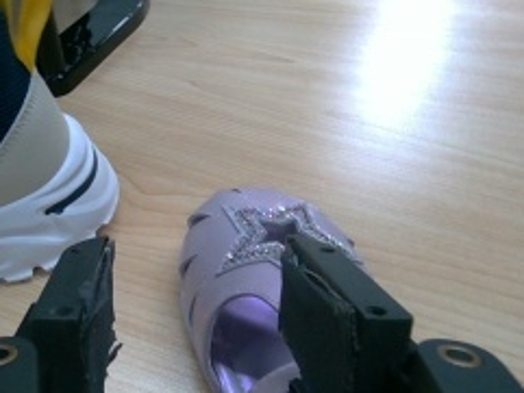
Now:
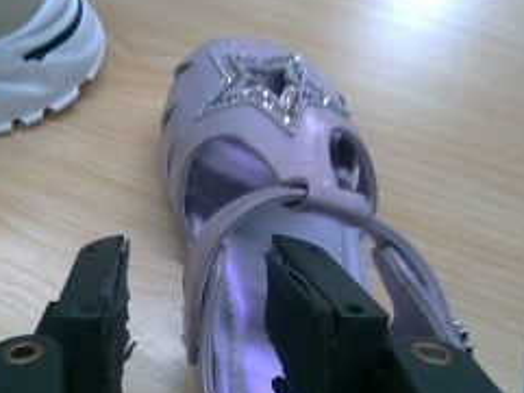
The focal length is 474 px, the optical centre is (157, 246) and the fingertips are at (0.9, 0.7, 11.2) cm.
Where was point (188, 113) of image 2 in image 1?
[207, 267]
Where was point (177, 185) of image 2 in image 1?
[201, 337]
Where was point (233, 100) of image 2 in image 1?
[251, 258]
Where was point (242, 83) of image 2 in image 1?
[257, 239]
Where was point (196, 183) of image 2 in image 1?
[219, 331]
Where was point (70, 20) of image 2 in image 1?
[87, 175]
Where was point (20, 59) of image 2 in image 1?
[42, 214]
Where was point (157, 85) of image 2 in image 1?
[170, 225]
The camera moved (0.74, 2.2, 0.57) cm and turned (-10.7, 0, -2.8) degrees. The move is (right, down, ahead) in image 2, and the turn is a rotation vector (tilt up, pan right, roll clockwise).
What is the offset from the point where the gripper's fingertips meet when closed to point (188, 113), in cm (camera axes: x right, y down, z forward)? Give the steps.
Same point in image 1: (207, 267)
Lens distortion: small
With the camera's turn undone = (207, 267) rotated by (10.7, 0, 2.8) degrees = (209, 180)
Shift in y = 180 - 113 = 67 px
Pixels from centre = 180 - 246 = -66 px
Depth = (focal length * move down - pixels from centre * move ahead) / shift = (474 * 2.2 - (-66) * 0.57) / 67 = (1042.8 - (-37.62)) / 67 = 1080.42 / 67 = 16.1 cm
Right of the camera = (x - centre x) * depth / focal length = (188 - 157) * 16.1 / 474 = 1.1 cm
Down from the camera = (y - centre y) * depth / focal length = (113 - 246) * 16.1 / 474 = -4.5 cm
From the fingertips = (right, down, depth) - fingertips = (1.1, -4.5, 16.1) - (0.9, 0.7, 11.2) = (0.2, -5.2, 4.9) cm
If I closed now, would that point be between the fingertips? no
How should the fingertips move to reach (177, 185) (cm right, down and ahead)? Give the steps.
Same point in image 1: (201, 337)
Lens distortion: small
With the camera's turn undone = (201, 337) rotated by (10.7, 0, 2.8) degrees = (198, 249)
Shift in y = 249 - 185 = 64 px
Pixels from centre = 249 - 246 = 3 px
Depth = (focal length * move down - pixels from centre * move ahead) / shift = (474 * 2.2 - 3 * 0.57) / 64 = (1042.8 - 1.71) / 64 = 1041.09 / 64 = 16.3 cm
Right of the camera = (x - centre x) * depth / focal length = (177 - 157) * 16.3 / 474 = 0.7 cm
Down from the camera = (y - centre y) * depth / focal length = (185 - 246) * 16.3 / 474 = -2.1 cm
From the fingertips = (right, down, depth) - fingertips = (0.7, -2.1, 16.3) - (0.9, 0.7, 11.2) = (-0.2, -2.8, 5.1) cm
If I closed now, would that point be between the fingertips? no
